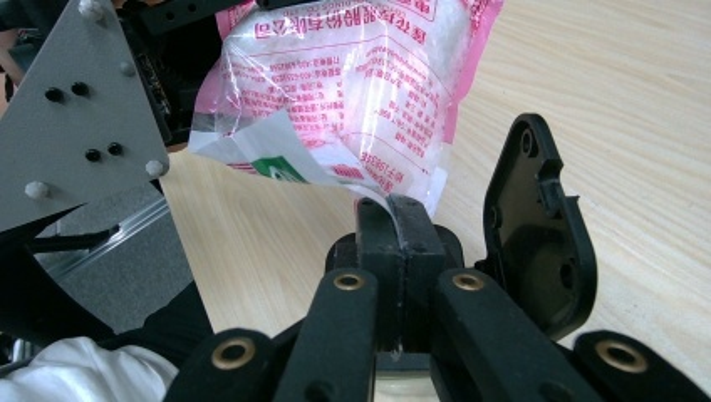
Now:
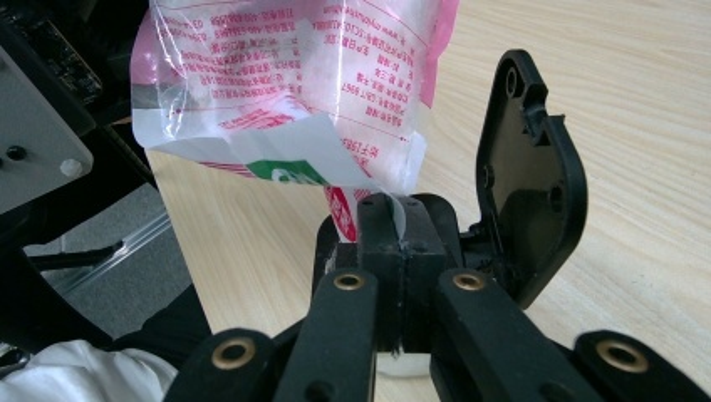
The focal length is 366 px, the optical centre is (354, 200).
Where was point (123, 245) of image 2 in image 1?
[119, 229]
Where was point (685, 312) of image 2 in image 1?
[674, 344]
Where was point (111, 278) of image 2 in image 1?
[107, 262]
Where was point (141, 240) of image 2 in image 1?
[138, 225]
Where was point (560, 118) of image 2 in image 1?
[575, 198]
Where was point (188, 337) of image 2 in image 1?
[190, 336]
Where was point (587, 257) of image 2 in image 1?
hidden
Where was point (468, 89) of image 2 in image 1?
[474, 103]
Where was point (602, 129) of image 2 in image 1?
[605, 154]
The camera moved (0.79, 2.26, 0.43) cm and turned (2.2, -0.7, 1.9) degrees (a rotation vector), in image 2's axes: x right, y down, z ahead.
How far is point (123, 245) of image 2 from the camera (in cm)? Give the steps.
In image 1: (119, 229)
Lens distortion: small
With the camera's turn undone = (119, 229) rotated by (-2.2, 0.7, -1.9) degrees = (126, 251)
Disparity in y = 251 - 245 = 6 px, too small to triangulate
Estimated depth: about 131.3 cm
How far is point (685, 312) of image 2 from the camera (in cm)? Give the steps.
In image 1: (674, 344)
Lens distortion: small
With the camera's turn undone = (674, 344) rotated by (-2.2, 0.7, -1.9) degrees = (692, 351)
Disparity in y = 351 - 312 = 39 px
Pixels from centre = 351 - 200 = 151 px
Depth = (focal length * move down - pixels from centre * move ahead) / disparity = (366 * 2.26 - 151 * 0.43) / 39 = (827.16 - 64.93) / 39 = 762.23 / 39 = 19.5 cm
